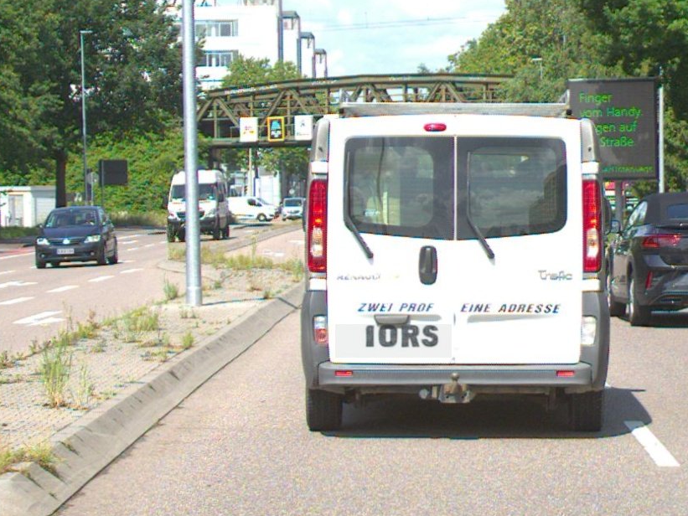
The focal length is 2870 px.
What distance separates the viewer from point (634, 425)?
18.0m

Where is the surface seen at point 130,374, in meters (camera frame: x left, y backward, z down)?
(1.52, -20.47, 0.82)

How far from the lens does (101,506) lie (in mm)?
13653

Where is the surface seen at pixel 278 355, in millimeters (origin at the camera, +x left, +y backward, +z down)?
(576, -25502, 862)

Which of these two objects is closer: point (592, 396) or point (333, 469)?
point (333, 469)

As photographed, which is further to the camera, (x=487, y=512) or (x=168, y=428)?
(x=168, y=428)

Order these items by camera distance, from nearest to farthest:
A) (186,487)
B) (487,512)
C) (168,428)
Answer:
1. (487,512)
2. (186,487)
3. (168,428)

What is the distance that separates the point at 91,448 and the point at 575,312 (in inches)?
121

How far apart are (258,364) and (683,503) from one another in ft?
34.6

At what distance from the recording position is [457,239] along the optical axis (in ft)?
54.3

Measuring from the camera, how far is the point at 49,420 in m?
16.6

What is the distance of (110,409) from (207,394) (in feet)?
10.3

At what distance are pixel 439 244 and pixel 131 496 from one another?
3214mm

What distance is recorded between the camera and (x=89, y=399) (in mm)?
17602

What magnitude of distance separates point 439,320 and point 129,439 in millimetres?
1901

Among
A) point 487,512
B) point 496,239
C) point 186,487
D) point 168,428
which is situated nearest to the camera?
point 487,512

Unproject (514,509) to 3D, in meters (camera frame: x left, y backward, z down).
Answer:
(-0.81, -13.59, 1.19)

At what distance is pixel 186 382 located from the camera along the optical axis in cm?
2014

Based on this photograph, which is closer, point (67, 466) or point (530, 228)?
point (67, 466)

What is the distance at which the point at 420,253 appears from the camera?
16567 millimetres

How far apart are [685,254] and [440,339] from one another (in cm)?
1476

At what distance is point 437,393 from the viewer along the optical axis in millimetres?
16537

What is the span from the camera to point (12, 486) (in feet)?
42.9
